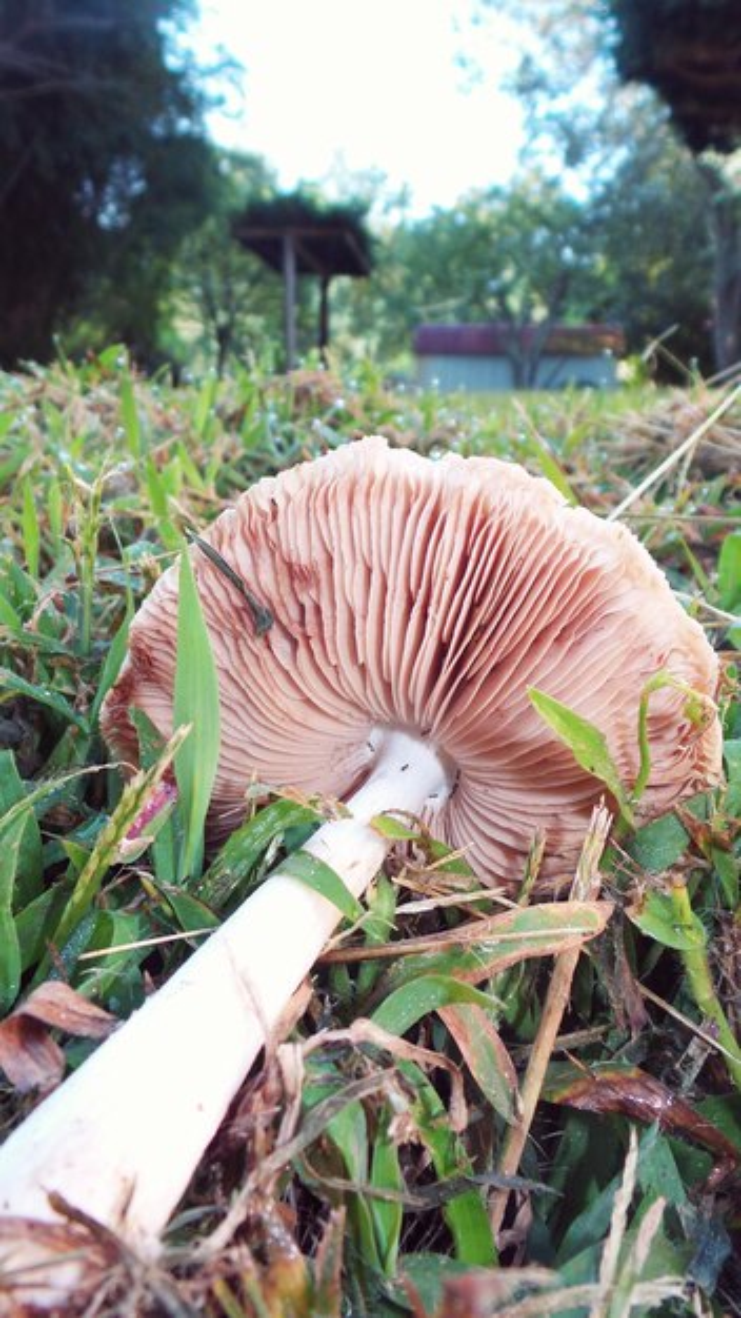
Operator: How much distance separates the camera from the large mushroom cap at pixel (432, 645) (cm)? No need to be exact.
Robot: 20 cm
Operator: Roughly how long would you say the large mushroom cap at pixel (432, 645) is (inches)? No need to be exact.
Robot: 3 in
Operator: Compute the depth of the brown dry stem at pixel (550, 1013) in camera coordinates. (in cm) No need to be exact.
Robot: 20 cm
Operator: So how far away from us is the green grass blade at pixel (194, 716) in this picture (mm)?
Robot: 203 mm
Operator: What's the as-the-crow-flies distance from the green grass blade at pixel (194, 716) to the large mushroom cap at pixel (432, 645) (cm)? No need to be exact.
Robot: 4 cm
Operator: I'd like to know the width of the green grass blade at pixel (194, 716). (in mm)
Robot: 7 mm
